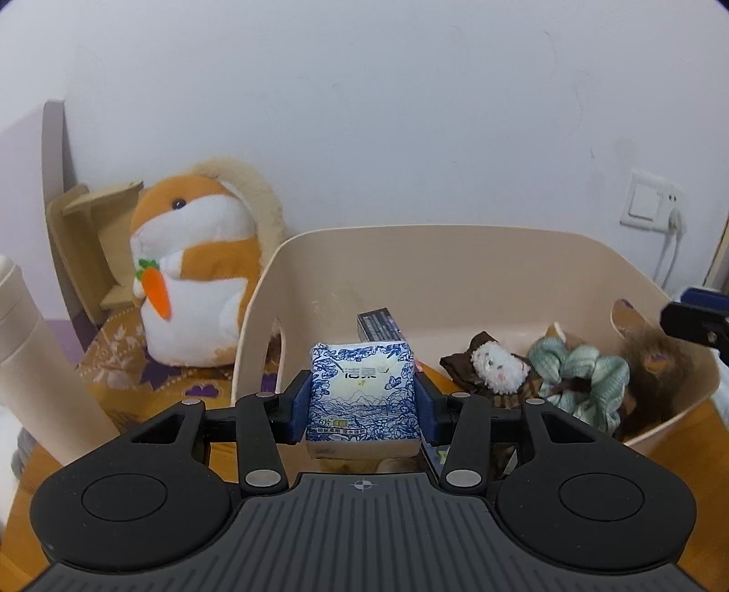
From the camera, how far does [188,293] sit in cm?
22.9

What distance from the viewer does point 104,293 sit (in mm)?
373

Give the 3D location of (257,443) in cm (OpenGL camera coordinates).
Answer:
(-2.6, -3.5, -7.4)

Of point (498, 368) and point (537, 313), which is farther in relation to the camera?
point (537, 313)

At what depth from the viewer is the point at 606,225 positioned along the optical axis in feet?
1.328

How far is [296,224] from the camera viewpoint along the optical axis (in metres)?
0.394

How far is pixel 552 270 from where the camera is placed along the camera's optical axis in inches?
11.41

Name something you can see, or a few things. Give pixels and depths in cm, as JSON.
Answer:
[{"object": "carrot", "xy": [157, 293], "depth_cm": 22.7}, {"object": "beige container", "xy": [455, 255], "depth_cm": 27.9}, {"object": "patterned cloth", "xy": [123, 359], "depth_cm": 29.6}, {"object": "green scrunchie", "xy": [578, 375], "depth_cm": 18.2}, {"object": "dark box", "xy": [379, 323], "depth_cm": 24.8}, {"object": "blue-and-white tissue pack", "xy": [362, 378], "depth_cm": 14.1}]

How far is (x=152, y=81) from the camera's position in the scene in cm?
27.2

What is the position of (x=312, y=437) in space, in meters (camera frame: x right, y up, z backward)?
(-0.020, -0.055, -0.125)

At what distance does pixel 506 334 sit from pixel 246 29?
0.420m

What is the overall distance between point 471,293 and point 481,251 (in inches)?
1.65

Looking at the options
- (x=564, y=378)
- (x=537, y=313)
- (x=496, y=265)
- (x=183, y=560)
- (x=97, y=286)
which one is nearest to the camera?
(x=183, y=560)

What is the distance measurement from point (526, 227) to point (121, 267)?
0.480 m

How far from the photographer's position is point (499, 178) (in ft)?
1.212

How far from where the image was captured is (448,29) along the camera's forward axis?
0.266 m

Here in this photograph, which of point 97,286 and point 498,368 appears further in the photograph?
point 97,286

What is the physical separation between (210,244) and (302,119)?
18.2 centimetres
